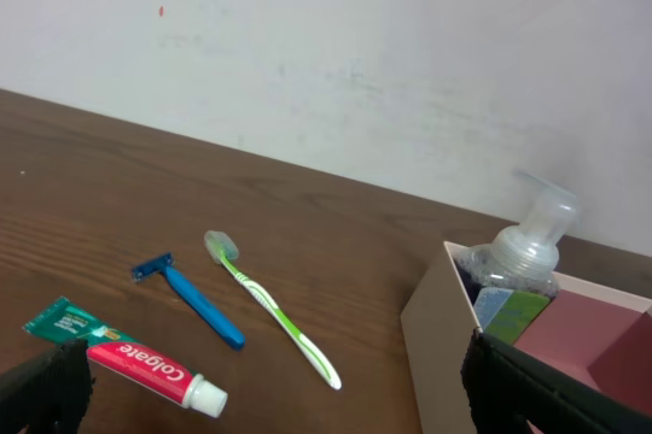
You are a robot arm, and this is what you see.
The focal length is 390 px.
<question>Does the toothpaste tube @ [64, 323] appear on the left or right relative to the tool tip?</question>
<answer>left</answer>
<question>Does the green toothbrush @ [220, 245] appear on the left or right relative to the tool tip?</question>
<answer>left</answer>
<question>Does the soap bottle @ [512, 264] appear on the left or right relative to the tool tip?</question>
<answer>right</answer>
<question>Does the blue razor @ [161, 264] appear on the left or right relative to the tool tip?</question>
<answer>left</answer>
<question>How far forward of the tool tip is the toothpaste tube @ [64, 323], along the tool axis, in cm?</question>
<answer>roughly 14cm</answer>
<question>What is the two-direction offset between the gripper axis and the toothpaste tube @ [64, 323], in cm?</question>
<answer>left: 14cm, down: 11cm</answer>
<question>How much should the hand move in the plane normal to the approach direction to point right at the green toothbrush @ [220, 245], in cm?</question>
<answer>left: 5cm, down: 12cm</answer>
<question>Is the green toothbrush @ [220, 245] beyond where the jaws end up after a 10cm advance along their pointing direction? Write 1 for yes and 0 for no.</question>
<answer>1</answer>
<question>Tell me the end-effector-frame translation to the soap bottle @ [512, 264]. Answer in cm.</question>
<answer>right: 18cm, down: 8cm, forward: 17cm</answer>
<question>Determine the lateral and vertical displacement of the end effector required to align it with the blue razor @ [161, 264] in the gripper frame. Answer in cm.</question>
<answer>left: 10cm, down: 12cm</answer>
